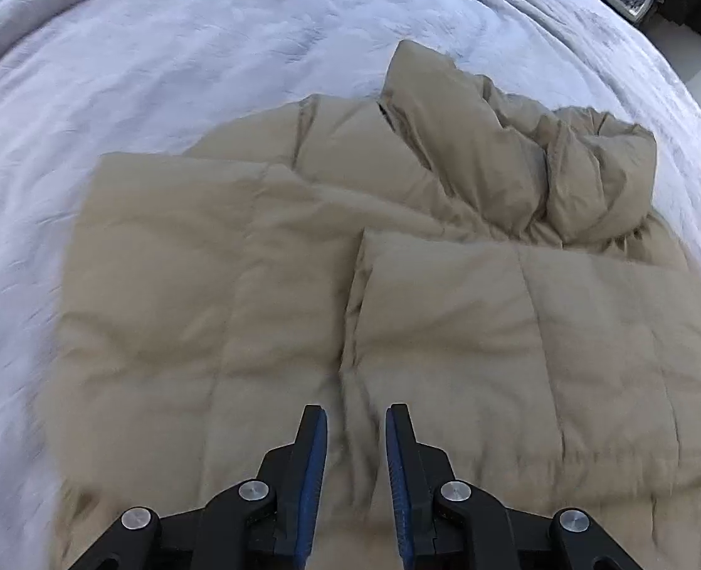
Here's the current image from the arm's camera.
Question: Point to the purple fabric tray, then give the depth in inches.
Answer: The camera can't see the purple fabric tray from here.

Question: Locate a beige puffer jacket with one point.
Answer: (477, 339)

